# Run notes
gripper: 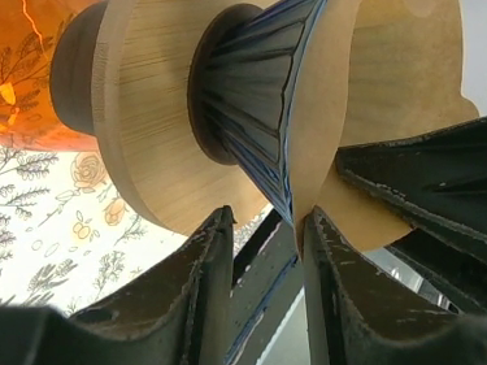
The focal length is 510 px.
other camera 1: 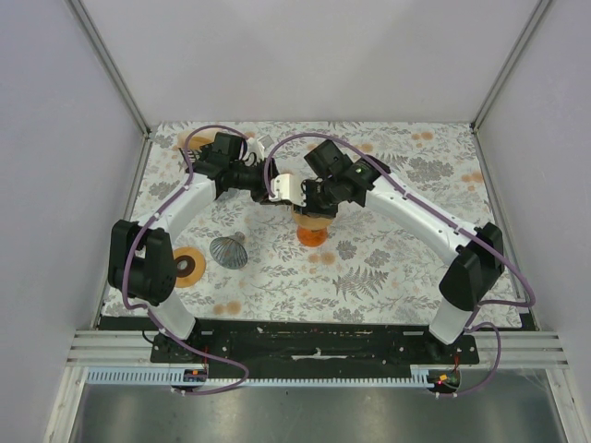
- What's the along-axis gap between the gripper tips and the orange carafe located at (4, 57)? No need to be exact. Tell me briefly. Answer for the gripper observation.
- 0.10 m.
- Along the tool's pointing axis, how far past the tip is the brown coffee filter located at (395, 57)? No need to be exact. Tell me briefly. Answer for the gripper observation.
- About 0.07 m along the axis.
